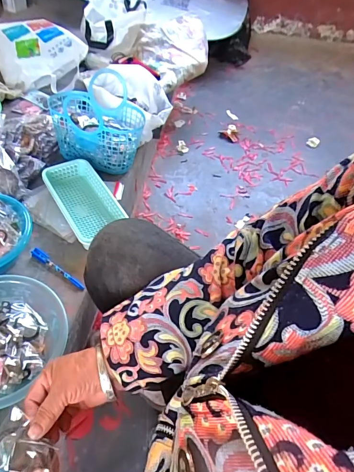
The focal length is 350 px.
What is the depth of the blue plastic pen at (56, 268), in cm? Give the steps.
Edge pixels: (31, 250), (84, 288)
Actual size across the view ≈ 14.6 cm
Size in the image = √((84 - 31)² + (288 - 250)²) = 65 px
Distance = focal length × actual size / size in the image = 350 × 14.6 / 65 = 78.6 cm
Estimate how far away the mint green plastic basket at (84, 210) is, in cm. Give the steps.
Edge pixels: (47, 167), (95, 236)
Actual size across the view ≈ 21.4 cm
Size in the image = √((95 - 47)² + (236 - 167)²) = 84 px
Distance = focal length × actual size / size in the image = 350 × 21.4 / 84 = 89.2 cm
